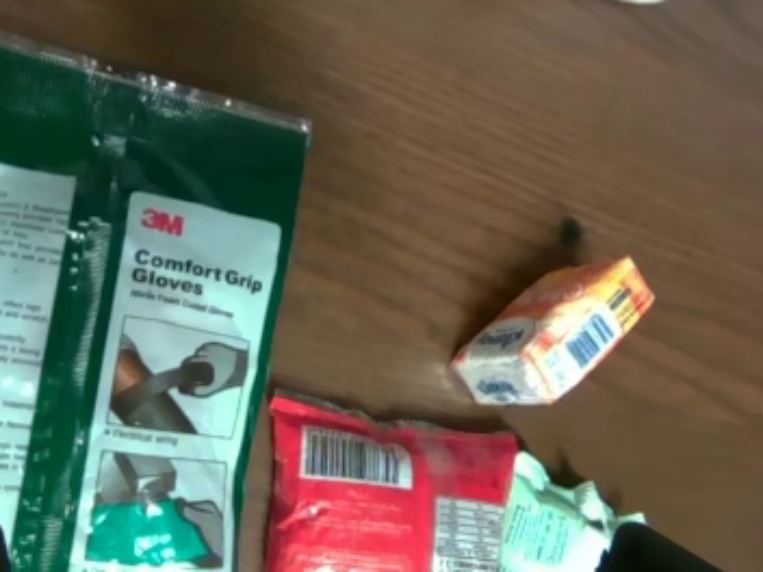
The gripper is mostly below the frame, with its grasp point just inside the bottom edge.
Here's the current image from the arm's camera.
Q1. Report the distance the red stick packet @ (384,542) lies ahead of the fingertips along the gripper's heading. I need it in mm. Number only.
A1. 128

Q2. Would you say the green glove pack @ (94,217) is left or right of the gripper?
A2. left

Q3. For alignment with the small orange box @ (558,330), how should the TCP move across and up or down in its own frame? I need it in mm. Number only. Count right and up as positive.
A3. 102, -56

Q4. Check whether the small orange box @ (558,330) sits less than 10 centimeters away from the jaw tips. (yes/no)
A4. no

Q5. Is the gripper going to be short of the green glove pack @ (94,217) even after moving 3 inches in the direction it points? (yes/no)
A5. yes

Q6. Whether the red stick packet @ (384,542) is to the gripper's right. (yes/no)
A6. yes

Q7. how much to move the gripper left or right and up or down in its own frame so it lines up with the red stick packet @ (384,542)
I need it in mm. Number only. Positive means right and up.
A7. 32, -120

